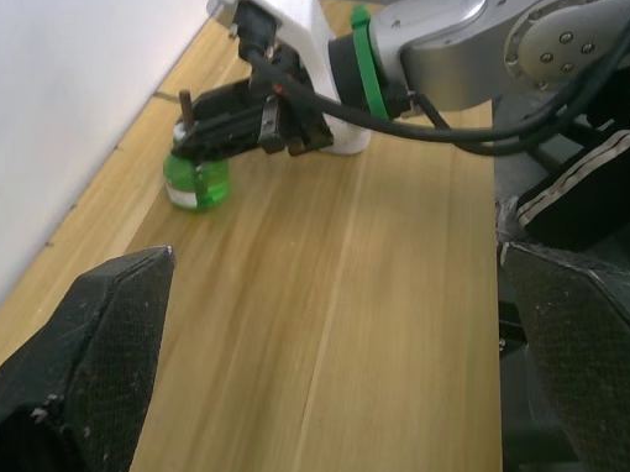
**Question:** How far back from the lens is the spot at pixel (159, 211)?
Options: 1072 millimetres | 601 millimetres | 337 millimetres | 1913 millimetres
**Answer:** 337 millimetres

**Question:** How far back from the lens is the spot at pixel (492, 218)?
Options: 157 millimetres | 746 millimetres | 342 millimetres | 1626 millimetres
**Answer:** 342 millimetres

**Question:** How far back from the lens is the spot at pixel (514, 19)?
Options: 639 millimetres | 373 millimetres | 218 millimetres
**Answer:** 218 millimetres

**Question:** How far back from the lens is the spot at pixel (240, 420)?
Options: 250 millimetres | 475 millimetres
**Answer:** 250 millimetres

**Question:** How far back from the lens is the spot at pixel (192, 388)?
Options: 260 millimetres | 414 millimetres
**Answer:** 260 millimetres

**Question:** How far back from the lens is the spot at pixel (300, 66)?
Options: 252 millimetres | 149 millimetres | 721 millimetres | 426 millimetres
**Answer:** 252 millimetres

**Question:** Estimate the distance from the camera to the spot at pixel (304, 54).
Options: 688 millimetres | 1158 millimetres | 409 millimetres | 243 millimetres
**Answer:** 243 millimetres

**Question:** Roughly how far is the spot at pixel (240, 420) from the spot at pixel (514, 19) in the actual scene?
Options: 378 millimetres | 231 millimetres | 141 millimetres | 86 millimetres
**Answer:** 231 millimetres

